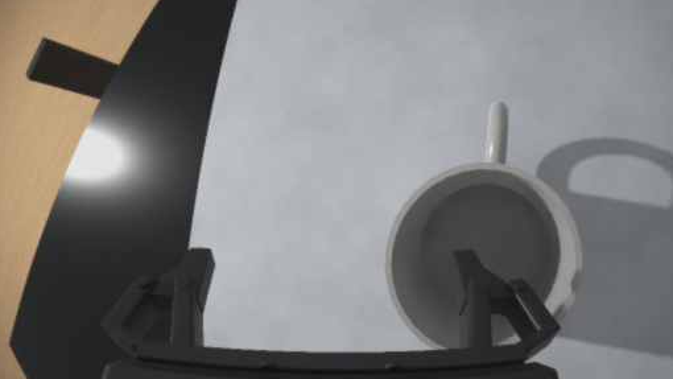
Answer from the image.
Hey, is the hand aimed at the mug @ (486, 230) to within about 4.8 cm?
no
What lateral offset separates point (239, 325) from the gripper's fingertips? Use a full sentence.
Lining my fingers up with point (239, 325) takes a sideways move of 7.2 cm to the left.
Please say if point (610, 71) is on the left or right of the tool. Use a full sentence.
To center on point (610, 71), the arm must translate right.
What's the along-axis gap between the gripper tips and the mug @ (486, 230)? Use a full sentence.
The axial distance from the jaws to the mug @ (486, 230) is 7.3 cm.
